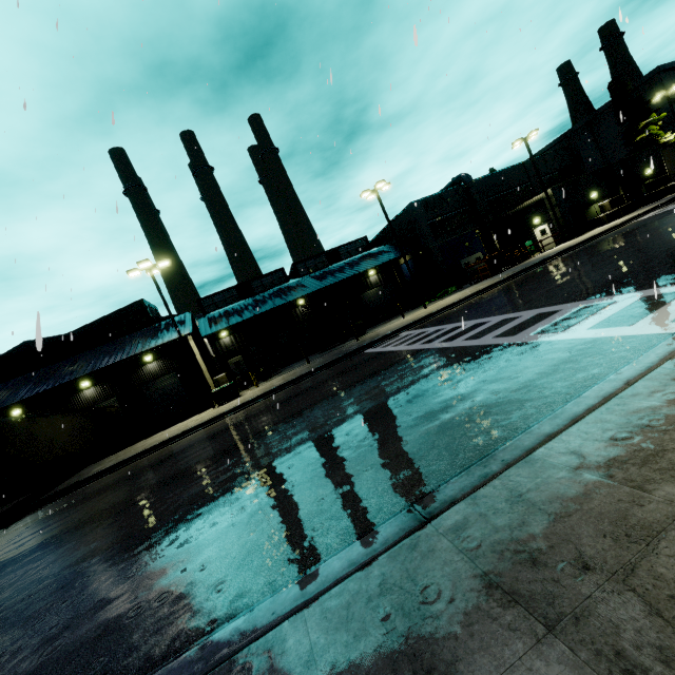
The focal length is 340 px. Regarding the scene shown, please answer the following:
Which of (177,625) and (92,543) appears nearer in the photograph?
(177,625)

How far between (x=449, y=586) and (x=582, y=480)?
4.61 feet

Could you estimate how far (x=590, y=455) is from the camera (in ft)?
9.83

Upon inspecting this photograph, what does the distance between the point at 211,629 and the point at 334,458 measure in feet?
10.2

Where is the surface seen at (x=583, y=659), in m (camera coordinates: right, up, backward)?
(1.20, -1.58, -1.65)

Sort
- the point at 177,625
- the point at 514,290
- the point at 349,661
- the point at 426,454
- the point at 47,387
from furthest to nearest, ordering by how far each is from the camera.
the point at 47,387
the point at 514,290
the point at 426,454
the point at 177,625
the point at 349,661

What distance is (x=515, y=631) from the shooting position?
190 centimetres

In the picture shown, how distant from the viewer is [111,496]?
10945mm

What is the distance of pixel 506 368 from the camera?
22.2 feet

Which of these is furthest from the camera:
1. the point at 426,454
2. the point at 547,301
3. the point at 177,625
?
the point at 547,301

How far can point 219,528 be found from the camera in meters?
5.33

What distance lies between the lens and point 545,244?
3247 cm

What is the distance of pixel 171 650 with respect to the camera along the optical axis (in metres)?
3.27

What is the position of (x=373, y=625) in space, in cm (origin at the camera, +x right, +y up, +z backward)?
(25, -196, -230)

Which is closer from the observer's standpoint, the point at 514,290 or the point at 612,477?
the point at 612,477

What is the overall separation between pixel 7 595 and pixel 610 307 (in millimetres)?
13801

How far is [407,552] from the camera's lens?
9.22 feet

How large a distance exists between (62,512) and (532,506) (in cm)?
1519

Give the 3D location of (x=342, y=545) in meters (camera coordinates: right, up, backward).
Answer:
(0.05, -2.27, -3.68)

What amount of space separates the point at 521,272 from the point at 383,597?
24.5m

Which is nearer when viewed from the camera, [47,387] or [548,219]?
[47,387]

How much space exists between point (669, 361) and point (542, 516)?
2878 mm

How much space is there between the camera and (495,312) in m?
13.3
